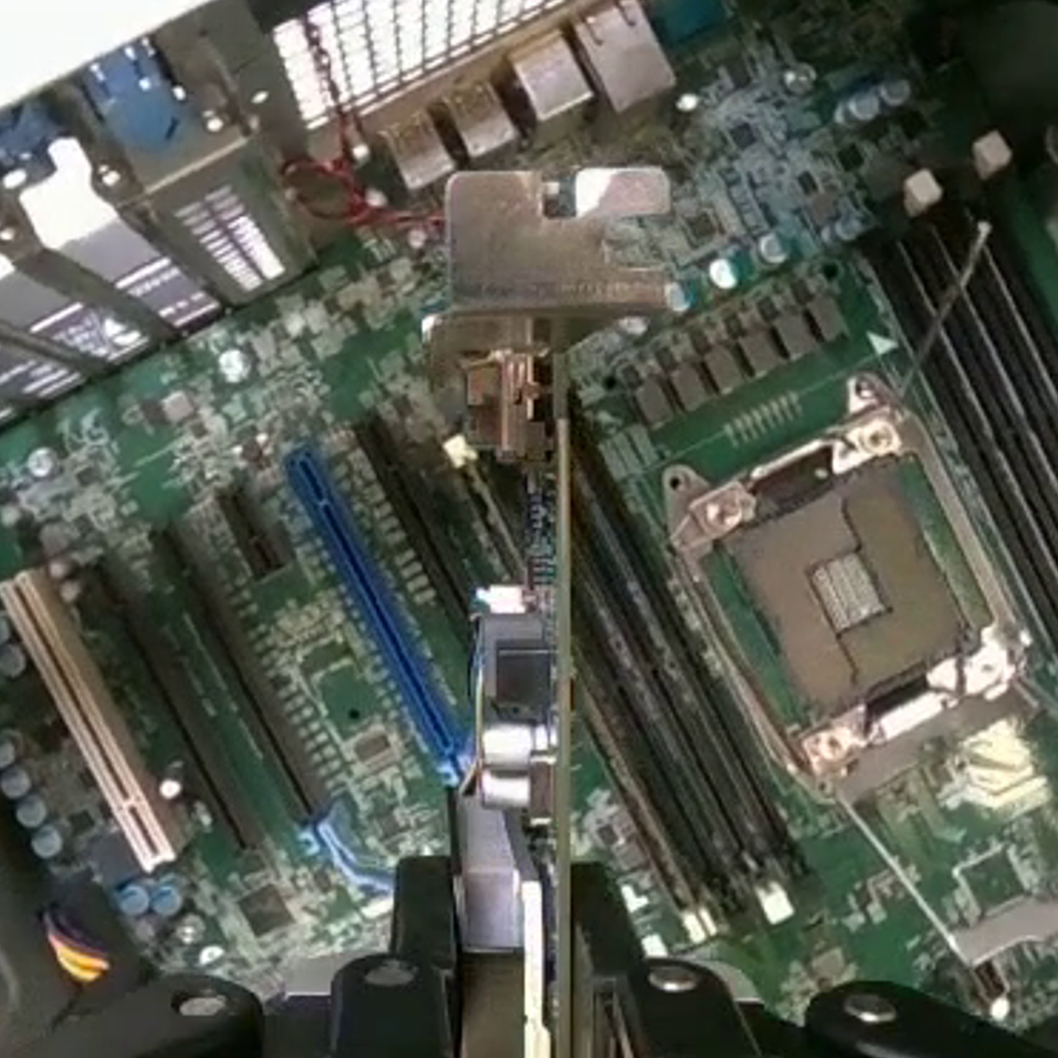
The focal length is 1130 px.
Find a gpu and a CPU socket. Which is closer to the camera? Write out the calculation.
Gpu: at (517, 711), depth ≈ 14.6 cm
CPU socket: at (854, 580), depth ≈ 30.2 cm
Depths: 14.6 < 30.2
Closer to the camera: gpu
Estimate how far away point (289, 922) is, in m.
0.309
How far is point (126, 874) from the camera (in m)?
0.303
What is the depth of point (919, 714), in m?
0.296
